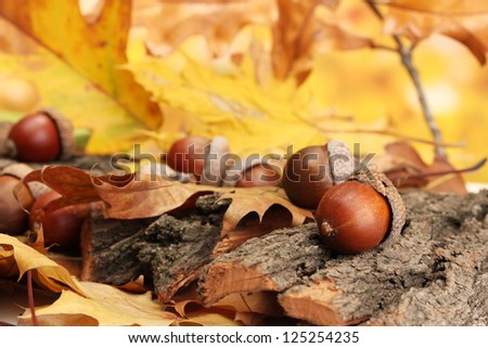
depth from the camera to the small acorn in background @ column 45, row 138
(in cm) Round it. Its depth is about 35 centimetres.
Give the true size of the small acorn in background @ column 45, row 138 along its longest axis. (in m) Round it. I'd say 0.03 metres.
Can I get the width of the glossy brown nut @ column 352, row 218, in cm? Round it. About 2 centimetres across.
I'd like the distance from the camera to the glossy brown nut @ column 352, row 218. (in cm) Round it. 27 centimetres, roughly.
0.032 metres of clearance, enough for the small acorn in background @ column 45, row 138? Yep
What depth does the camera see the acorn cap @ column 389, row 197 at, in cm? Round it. Somewhere near 27 centimetres.
